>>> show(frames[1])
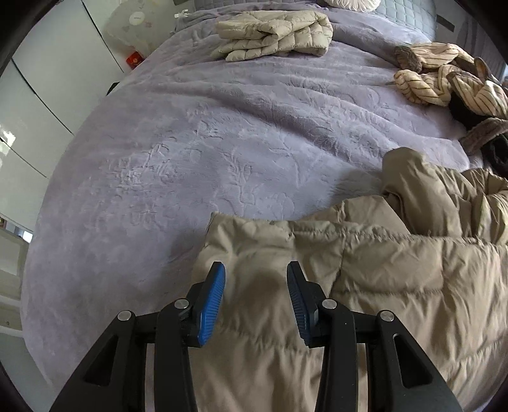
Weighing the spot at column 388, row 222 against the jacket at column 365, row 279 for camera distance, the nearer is the jacket at column 365, row 279.
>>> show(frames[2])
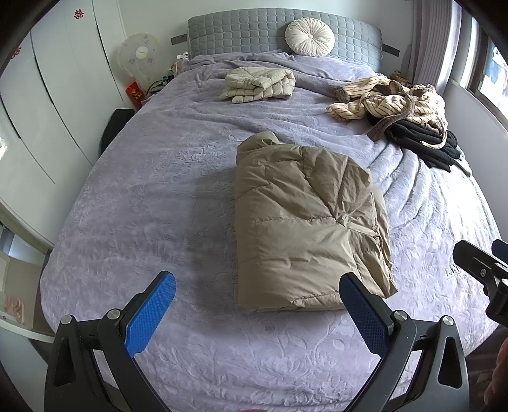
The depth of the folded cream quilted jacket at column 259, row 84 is 26.9 in.
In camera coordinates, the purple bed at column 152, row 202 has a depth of 18.1 in.
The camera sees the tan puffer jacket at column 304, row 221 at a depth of 11.7 in.
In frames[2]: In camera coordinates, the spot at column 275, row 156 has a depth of 14.1 in.
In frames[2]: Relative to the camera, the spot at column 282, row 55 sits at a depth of 41.5 in.
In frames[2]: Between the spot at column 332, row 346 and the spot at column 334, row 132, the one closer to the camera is the spot at column 332, row 346.
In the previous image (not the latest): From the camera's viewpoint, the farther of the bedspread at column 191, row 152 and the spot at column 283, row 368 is the bedspread at column 191, row 152.
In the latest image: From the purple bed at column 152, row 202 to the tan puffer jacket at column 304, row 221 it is 15.1 in.
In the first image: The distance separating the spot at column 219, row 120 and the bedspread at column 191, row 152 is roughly 2.9 in.
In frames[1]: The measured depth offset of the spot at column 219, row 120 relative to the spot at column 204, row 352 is 6.8 in.
